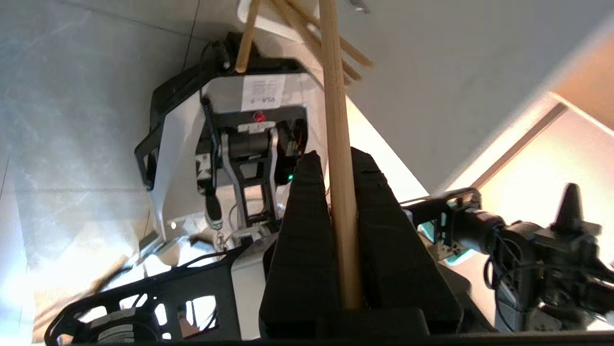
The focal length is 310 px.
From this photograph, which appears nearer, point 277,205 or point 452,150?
point 452,150

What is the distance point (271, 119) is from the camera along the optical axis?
0.815m

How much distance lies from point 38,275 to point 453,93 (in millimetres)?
1604

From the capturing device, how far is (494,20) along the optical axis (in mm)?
201

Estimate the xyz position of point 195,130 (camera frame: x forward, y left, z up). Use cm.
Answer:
(75.4, 26.8, 11.1)

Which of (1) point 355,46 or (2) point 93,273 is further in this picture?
(2) point 93,273

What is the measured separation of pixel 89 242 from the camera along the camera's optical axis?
1.210 m

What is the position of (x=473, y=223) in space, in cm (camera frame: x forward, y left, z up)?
(62.2, -33.7, -9.4)

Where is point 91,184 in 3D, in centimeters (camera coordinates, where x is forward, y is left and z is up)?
(102.0, 70.8, -2.5)

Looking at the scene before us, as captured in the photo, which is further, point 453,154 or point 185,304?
point 185,304

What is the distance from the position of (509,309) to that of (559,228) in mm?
170

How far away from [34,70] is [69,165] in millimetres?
351

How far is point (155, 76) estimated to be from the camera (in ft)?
2.706

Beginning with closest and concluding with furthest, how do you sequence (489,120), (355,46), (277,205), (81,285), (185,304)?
(489,120), (355,46), (185,304), (277,205), (81,285)

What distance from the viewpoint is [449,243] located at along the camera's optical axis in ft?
2.196

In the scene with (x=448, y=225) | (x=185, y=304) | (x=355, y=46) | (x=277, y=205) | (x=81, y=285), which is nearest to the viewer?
(x=355, y=46)

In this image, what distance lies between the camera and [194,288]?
451mm

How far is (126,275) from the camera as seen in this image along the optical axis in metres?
1.416

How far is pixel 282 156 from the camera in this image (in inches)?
40.48

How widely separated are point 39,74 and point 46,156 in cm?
30.9

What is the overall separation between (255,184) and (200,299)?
0.501m

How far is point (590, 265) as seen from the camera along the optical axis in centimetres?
48.3

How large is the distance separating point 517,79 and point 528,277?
0.478 m
